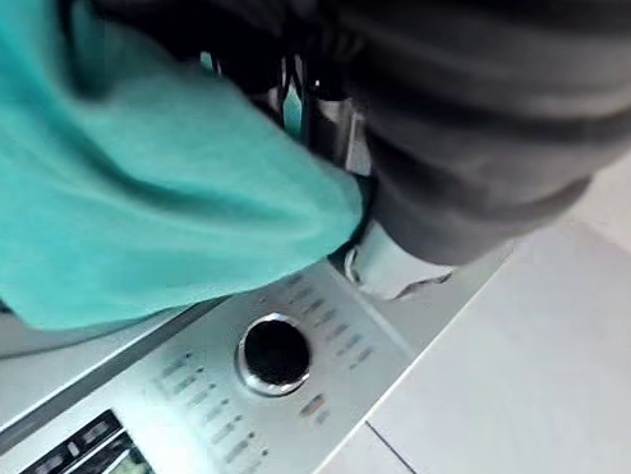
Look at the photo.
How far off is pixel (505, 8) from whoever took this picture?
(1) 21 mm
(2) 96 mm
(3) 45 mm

(3) 45 mm

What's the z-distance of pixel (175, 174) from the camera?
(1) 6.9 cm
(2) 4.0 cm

(1) 6.9 cm

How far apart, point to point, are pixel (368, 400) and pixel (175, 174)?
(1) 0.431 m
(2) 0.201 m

(2) 0.201 m

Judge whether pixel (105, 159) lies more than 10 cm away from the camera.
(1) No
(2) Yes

(1) No

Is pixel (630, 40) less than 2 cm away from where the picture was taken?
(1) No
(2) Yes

(1) No

